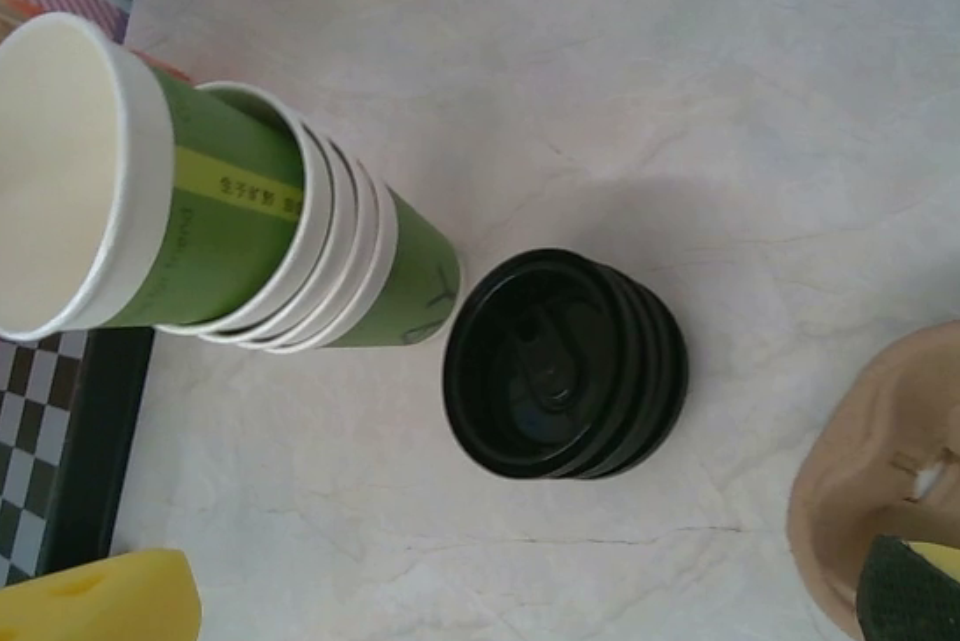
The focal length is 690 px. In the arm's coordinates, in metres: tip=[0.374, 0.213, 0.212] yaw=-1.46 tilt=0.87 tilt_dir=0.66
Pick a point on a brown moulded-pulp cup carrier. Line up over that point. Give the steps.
Brown moulded-pulp cup carrier: at (950, 478)
Going straight down, the gripper lands at: (787, 530)
Error right in the picture: about 0.047 m
Error up in the picture: about 0.016 m
Picture right, in the arm's axes = (cos(yaw), sin(yaw)) = (cos(-1.46), sin(-1.46)) = (0.111, -0.994)
Picture up, in the arm's axes = (-sin(yaw), cos(yaw)) = (0.994, 0.111)
Move = error right * picture right + error up * picture up = 0.047 * (0.111, -0.994) + 0.016 * (0.994, 0.111) = (0.021, -0.045) m
Goal = tip + move = (0.374, 0.213) + (0.021, -0.045) = (0.395, 0.168) m
Distance to move = sqrt(0.021^2 + (-0.045)^2) = 0.050 m
Lined up to begin with (within 0.02 m)? 0.050 >= 0.02, so no
